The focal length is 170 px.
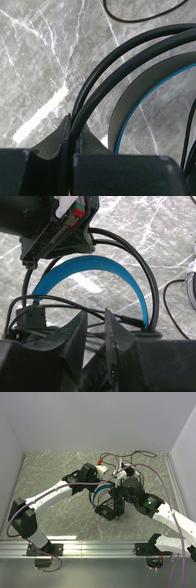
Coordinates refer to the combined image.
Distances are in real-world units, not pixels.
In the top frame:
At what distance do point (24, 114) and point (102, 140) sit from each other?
0.148 meters

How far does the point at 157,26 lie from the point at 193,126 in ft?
0.607

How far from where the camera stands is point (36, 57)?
299 millimetres

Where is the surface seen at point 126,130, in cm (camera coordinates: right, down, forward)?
(5.1, 5.8, 31.2)

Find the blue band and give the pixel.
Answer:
[150, 78]

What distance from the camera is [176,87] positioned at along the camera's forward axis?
1.020ft

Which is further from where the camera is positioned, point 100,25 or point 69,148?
point 100,25

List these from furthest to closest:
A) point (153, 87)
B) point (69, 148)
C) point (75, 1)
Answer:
point (75, 1) > point (153, 87) > point (69, 148)

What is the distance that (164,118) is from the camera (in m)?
0.314

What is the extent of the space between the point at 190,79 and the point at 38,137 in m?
0.287

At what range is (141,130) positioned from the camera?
313 millimetres

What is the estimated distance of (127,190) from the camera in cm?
3.0

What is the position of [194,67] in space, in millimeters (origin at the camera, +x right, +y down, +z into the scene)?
(165, -53, 310)

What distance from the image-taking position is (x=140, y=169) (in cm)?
3.2

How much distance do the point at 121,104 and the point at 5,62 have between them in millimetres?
257

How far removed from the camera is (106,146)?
0.312 meters

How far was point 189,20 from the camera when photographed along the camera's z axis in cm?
30.5

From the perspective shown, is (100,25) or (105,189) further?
(100,25)
